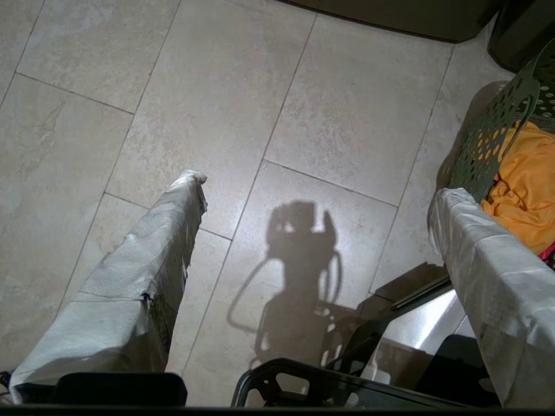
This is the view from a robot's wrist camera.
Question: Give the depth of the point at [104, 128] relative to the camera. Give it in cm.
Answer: 93 centimetres.

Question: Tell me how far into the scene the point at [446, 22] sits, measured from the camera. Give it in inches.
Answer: 31 inches.

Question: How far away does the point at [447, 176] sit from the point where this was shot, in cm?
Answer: 84 centimetres.

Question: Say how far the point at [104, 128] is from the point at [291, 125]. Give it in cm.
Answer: 46 centimetres.

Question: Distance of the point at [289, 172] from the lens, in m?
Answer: 0.88 metres.

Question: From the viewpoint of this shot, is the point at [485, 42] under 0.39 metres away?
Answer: No.

